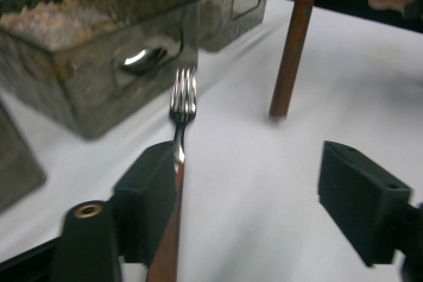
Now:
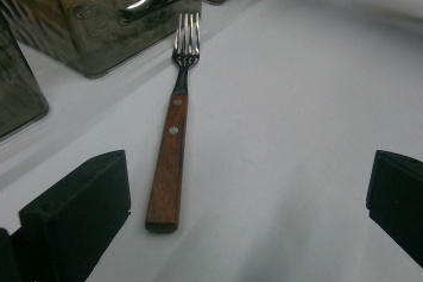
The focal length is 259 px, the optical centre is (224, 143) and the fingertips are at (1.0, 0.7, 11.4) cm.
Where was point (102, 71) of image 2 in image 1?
[101, 133]
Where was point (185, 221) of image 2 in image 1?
out of view
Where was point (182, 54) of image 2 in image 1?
[178, 111]
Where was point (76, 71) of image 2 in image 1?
[74, 133]
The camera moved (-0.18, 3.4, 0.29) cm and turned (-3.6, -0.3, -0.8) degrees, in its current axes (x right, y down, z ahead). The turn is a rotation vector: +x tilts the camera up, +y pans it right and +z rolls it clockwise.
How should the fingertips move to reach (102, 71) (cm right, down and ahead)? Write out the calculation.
Same point in image 1: (101, 133)
Lens distortion: small
With the camera's turn undone = (101, 133) rotated by (3.6, 0.3, 0.8) degrees = (102, 115)
Shift in y = 115 - 71 = 44 px
Pixels from centre = 115 - 143 = -28 px
Depth = (focal length * move down - pixels from centre * move ahead) / shift = (259 * 3.4 - (-28) * 0.29) / 44 = (880.6 - (-8.12)) / 44 = 888.72 / 44 = 20.2 cm
Right of the camera = (x - centre x) * depth / focal length = (102 - 224) * 20.2 / 259 = -9.5 cm
Down from the camera = (y - centre y) * depth / focal length = (71 - 143) * 20.2 / 259 = -5.6 cm
Offset = (right, down, depth) - fingertips = (-9.5, -5.6, 20.2) - (1.0, 0.7, 11.4) = (-10.5, -6.3, 8.8) cm
Between the fingers? no
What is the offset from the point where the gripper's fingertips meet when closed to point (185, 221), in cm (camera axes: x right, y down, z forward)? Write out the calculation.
Same point in image 1: out of view, so can't triangulate
Depth by eye ~ 13.5 cm
Right of the camera = (x - centre x) * depth / focal length = (185 - 224) * 13.5 / 259 = -2.0 cm
Down from the camera = (y - centre y) * depth / focal length = (221 - 143) * 13.5 / 259 = 4.1 cm
Offset = (right, down, depth) - fingertips = (-2.0, 4.1, 13.5) - (1.0, 0.7, 11.4) = (-3.0, 3.4, 2.1) cm
Between the fingers? no
